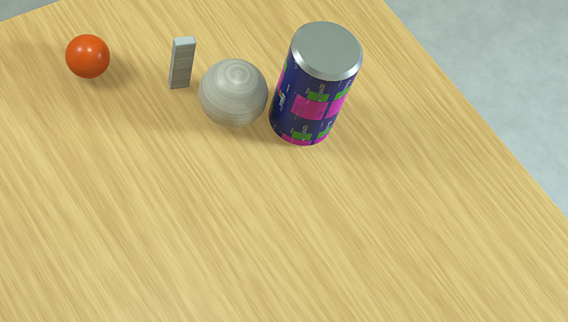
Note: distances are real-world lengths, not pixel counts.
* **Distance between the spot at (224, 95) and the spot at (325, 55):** 0.103 meters
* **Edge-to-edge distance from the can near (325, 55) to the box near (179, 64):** 0.083 meters
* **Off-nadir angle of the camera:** 32 deg
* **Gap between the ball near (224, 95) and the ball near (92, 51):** 0.091 meters
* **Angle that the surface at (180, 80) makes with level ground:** 90 deg
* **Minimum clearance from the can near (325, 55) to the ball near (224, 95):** 0.006 meters
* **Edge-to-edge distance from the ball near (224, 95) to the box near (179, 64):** 0.014 meters
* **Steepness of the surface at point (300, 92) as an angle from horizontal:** 90 deg
